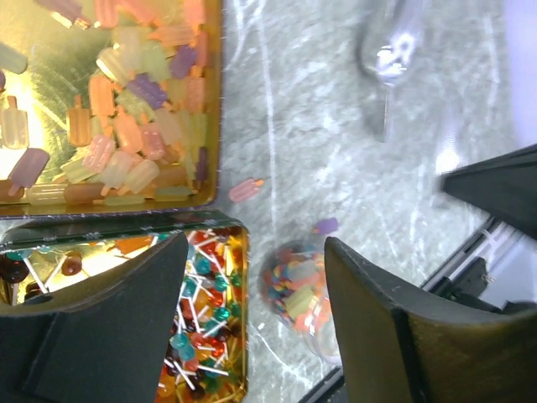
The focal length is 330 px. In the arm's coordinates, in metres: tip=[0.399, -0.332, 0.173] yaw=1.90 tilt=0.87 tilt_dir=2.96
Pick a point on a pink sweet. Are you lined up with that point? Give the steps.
Pink sweet: pixel (25, 174)
Going straight down, the gripper lands at: (187, 208)
Offset right in the picture ≈ -0.100 m
Offset up in the picture ≈ 0.024 m
Picture right, in the arm's axes = (cos(yaw), sin(yaw)) = (cos(1.90), sin(1.90)) = (-0.323, 0.946)
Picture up, in the arm's axes = (-sin(yaw), cos(yaw)) = (-0.946, -0.323)
Move = offset right × picture right + offset up × picture up = -0.100 × (-0.323, 0.946) + 0.024 × (-0.946, -0.323) = (0.010, -0.102) m
New position = tip + move = (0.399, -0.332) + (0.010, -0.102) = (0.409, -0.434) m
Length of the move = √(0.010² + (-0.102)²) = 0.102 m
Lined up (within 0.02 m)? 0.102 ≥ 0.02, so no
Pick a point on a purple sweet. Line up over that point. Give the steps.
Purple sweet: pixel (183, 60)
Going straight down, the gripper lands at: (187, 208)
Offset right in the picture ≈ 0.008 m
Offset up in the picture ≈ 0.109 m
Picture right, in the arm's axes = (cos(yaw), sin(yaw)) = (cos(1.90), sin(1.90)) = (-0.323, 0.946)
Picture up, in the arm's axes = (-sin(yaw), cos(yaw)) = (-0.946, -0.323)
Move = offset right × picture right + offset up × picture up = 0.008 × (-0.323, 0.946) + 0.109 × (-0.946, -0.323) = (-0.106, -0.028) m
New position = tip + move = (0.399, -0.332) + (-0.106, -0.028) = (0.293, -0.360) m
Length of the move = √((-0.106)² + (-0.028)²) = 0.110 m
Lined up before the move (within 0.02 m)? 0.110 ≥ 0.02, so no
